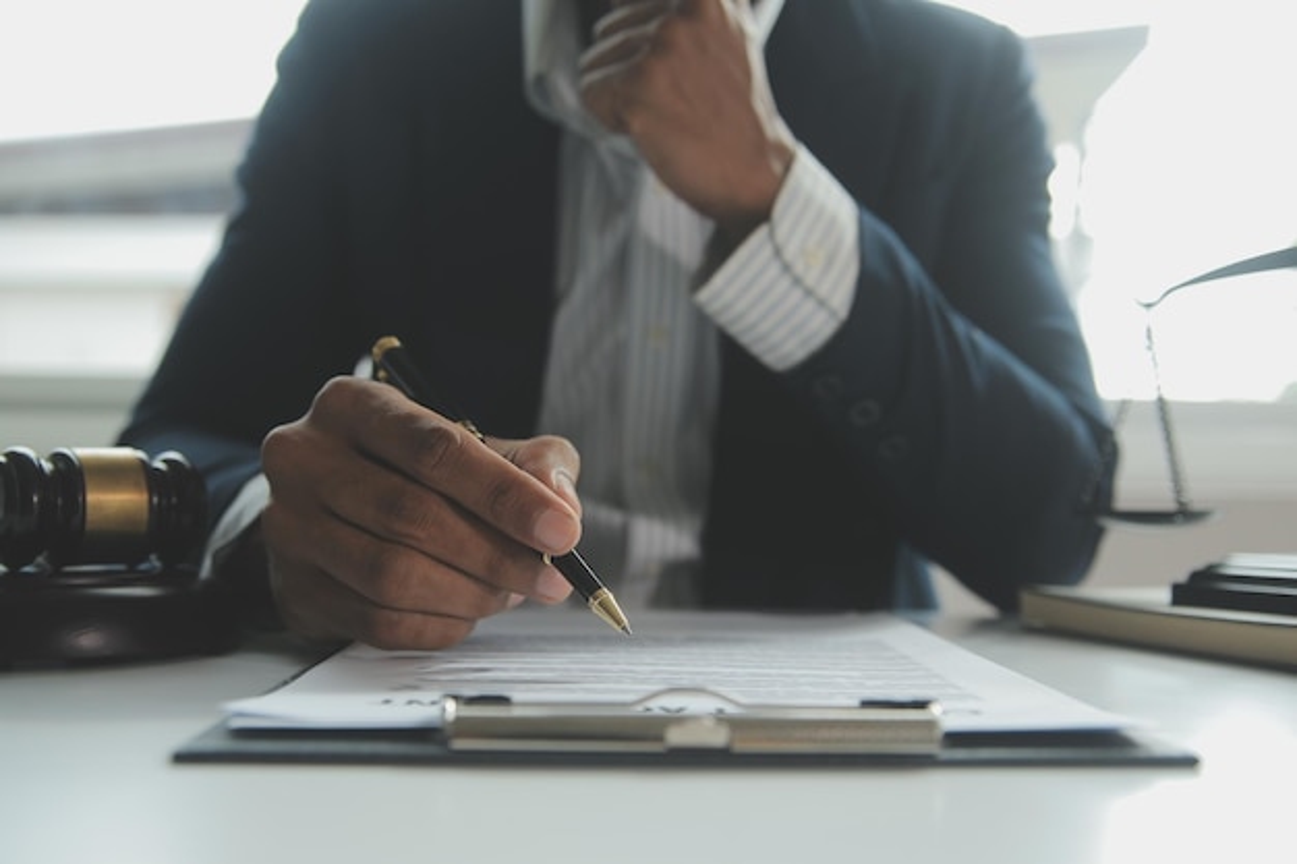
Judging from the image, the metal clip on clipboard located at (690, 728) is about 10.6 centimetres long.
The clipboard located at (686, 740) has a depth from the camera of 38.7 centimetres.
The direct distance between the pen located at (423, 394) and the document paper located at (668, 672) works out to 12.4 centimetres.
